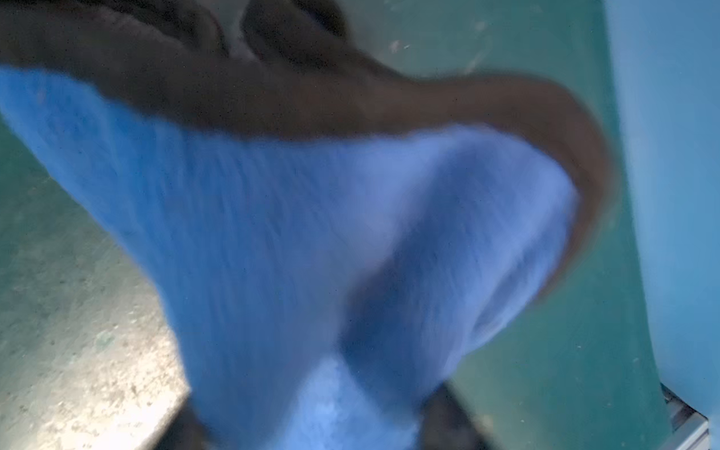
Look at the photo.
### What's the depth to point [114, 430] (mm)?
Maybe 178 millimeters.

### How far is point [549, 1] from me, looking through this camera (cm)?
Around 22.2 centimeters.

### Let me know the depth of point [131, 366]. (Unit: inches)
Point [131, 366] sits about 6.8 inches away.

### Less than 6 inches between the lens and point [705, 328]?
nope

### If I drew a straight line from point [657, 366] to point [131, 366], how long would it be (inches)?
It's about 16.6 inches.

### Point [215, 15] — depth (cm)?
14.4 centimeters from the camera.

